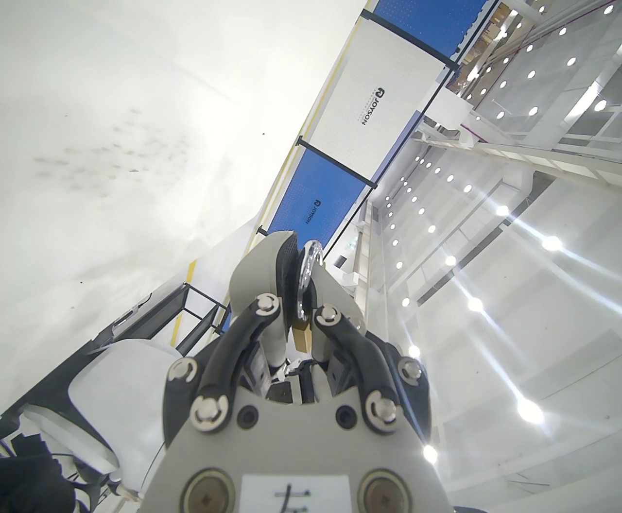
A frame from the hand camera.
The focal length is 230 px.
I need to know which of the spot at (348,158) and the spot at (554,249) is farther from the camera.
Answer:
the spot at (554,249)
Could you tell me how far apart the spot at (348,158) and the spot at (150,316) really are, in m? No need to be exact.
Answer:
around 3.0 m
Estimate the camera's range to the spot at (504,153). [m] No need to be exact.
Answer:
around 7.0 m
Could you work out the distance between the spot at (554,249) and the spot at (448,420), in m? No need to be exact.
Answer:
around 5.8 m
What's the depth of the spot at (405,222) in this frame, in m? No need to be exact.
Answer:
around 10.4 m
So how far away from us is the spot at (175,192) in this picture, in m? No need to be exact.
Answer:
around 0.3 m
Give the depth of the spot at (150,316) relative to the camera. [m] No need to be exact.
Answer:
around 2.0 m
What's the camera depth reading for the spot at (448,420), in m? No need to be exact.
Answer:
around 6.7 m
